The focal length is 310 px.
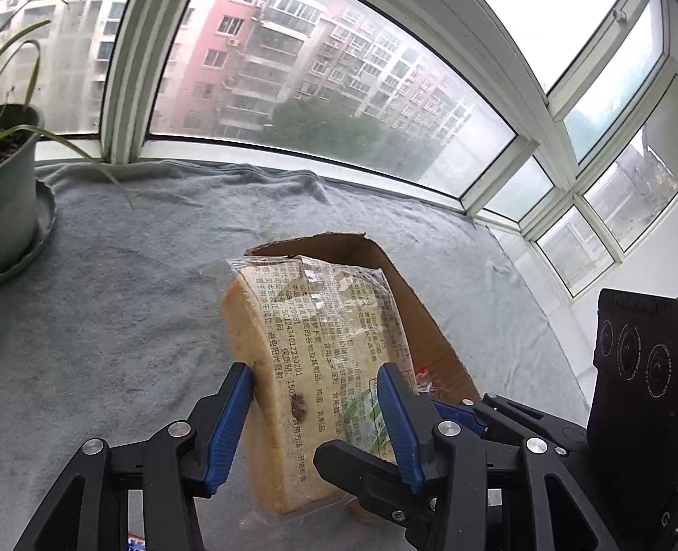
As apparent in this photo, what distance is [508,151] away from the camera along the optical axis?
2.416 ft

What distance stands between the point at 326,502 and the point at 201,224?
304 millimetres

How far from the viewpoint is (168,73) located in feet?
0.907

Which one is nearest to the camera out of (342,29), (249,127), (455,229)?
(342,29)

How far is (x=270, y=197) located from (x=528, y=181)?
105.3 centimetres

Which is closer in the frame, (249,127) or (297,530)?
(297,530)

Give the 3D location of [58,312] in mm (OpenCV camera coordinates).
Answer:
(-230, 27, 172)

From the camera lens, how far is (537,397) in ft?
1.582

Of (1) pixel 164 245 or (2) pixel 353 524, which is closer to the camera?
(2) pixel 353 524

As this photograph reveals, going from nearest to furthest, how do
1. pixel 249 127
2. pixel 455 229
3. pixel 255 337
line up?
pixel 255 337 → pixel 249 127 → pixel 455 229

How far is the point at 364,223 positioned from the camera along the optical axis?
19.85 inches

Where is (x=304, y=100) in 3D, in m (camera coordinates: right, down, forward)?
(-0.049, -0.270, 0.414)

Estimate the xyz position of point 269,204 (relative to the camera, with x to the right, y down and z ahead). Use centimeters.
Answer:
(-9.4, -9.8, 40.6)

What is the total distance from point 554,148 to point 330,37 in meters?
0.792

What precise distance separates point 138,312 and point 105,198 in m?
0.157

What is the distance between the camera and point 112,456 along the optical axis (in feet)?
0.181

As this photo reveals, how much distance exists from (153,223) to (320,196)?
0.267 m

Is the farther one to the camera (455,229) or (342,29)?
(455,229)

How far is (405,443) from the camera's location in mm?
76

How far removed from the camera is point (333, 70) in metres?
0.388

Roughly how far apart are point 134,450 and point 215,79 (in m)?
0.417

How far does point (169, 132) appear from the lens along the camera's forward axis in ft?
1.138

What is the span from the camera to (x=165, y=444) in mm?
60
